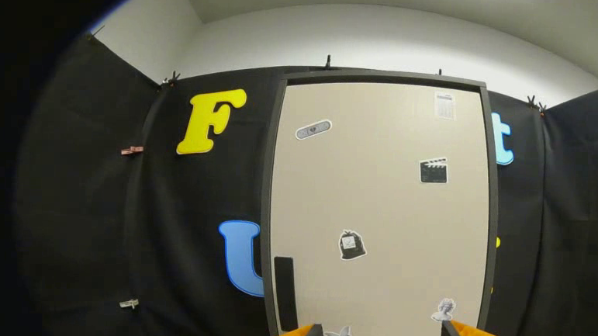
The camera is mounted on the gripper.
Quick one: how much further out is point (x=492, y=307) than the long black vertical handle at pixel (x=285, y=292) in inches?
I'd say 10.2 in.
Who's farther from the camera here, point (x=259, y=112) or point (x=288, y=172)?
Point (x=259, y=112) is further.
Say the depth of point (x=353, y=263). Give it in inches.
It's about 14.3 in away.
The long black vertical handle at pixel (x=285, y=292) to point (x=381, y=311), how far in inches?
About 6.5 in, straight-line.
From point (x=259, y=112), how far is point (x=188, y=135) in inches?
Just about 13.3 in.
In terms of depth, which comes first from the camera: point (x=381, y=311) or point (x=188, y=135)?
That's point (x=381, y=311).
